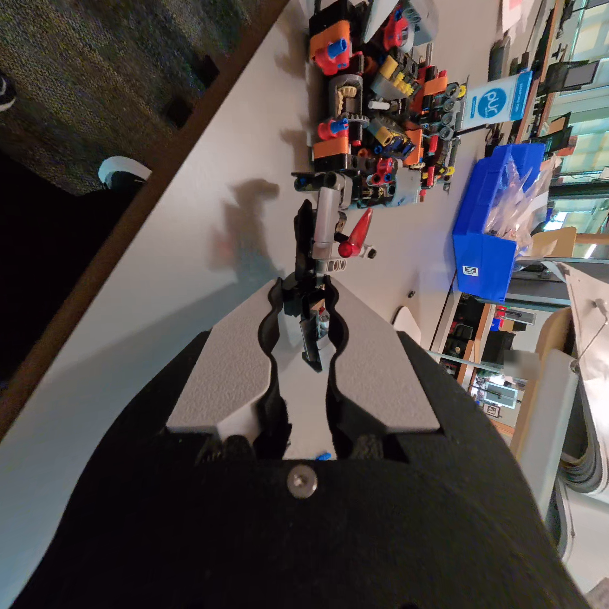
Question: Along the viewing direction, how far away is pixel 558,134 (mm)?
Answer: 4051

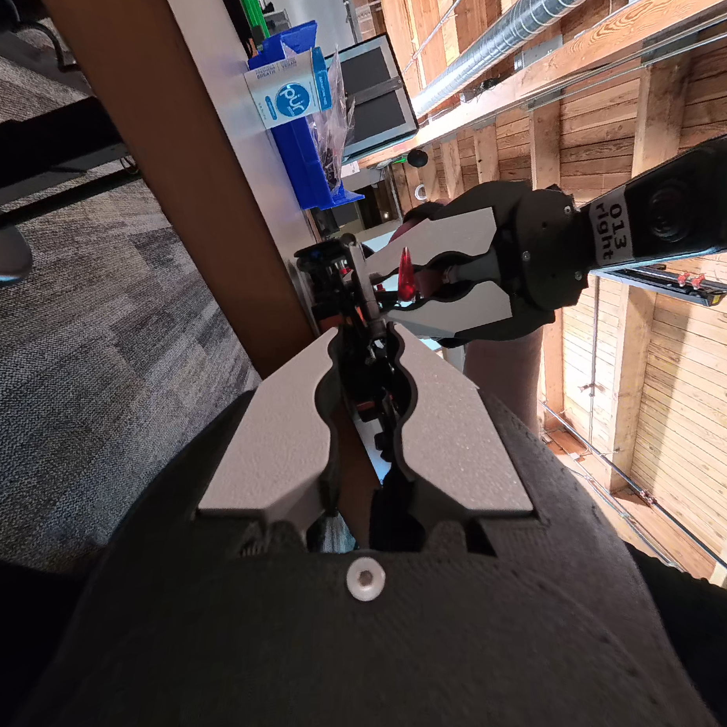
Question: Along the viewing direction, how far away is pixel 581,478 (mm)?
Answer: 4504

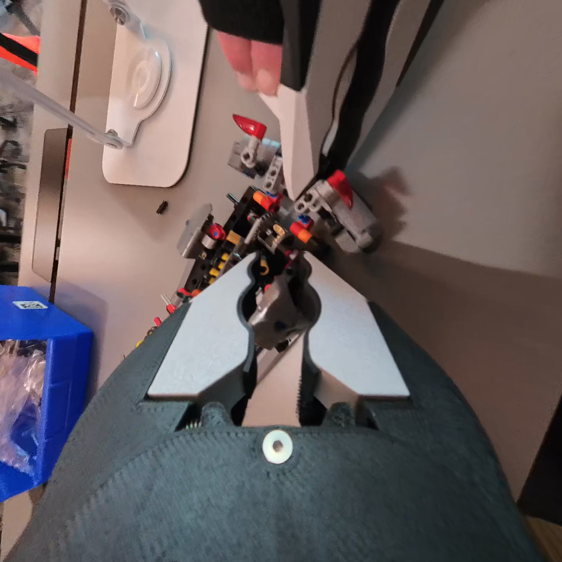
Question: Along the viewing direction, how far away is pixel 183,233 (mm)?
Answer: 179

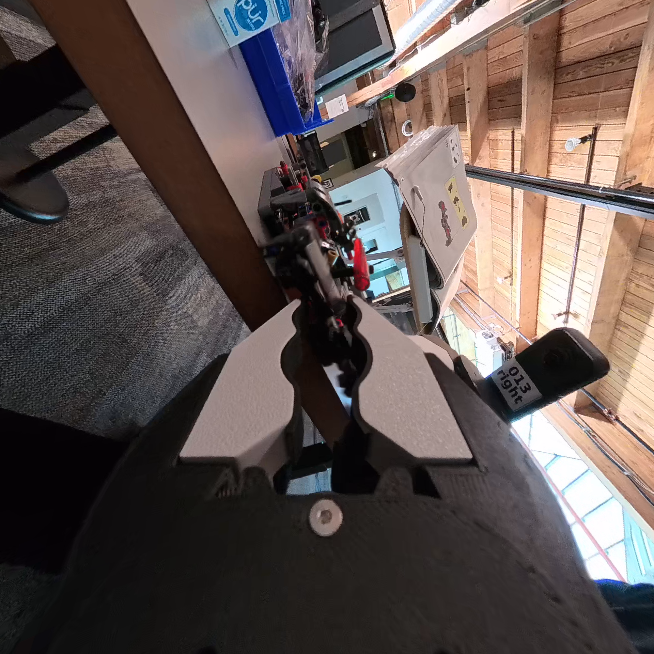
Question: Along the viewing direction, how far away is pixel 126,57 (mm)?
Answer: 105

